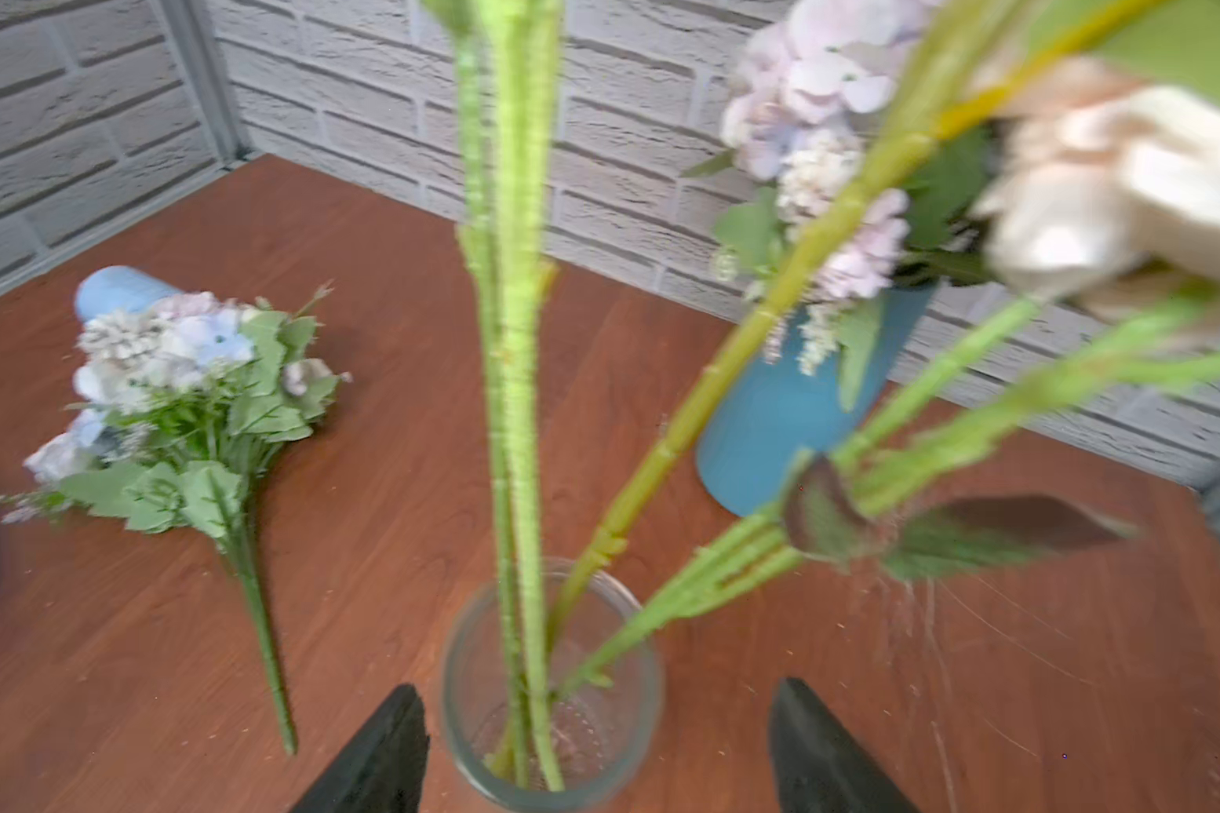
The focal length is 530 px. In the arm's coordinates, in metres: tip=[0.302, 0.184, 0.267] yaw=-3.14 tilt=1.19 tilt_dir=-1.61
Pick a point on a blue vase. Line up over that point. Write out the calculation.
Blue vase: at (781, 414)
Going straight down, the gripper lands at: (567, 780)
Error right in the image ≈ 0.140 m
Error up in the image ≈ 0.203 m
Image right, in the arm's axes = (cos(yaw), sin(yaw)) = (cos(-3.14), sin(-3.14)) = (-1.000, -0.002)
Image up, in the arm's axes = (-sin(yaw), cos(yaw)) = (0.002, -1.000)
Move = error right * image right + error up * image up = 0.140 * (-1.000, -0.002) + 0.203 * (0.002, -1.000) = (-0.140, -0.203) m
New position = tip + move = (0.302, 0.184) + (-0.140, -0.203) = (0.162, -0.019) m
Length of the move = sqrt((-0.140)^2 + (-0.203)^2) = 0.247 m
Lined up before the move (within 0.02 m)? 0.247 >= 0.02, so no
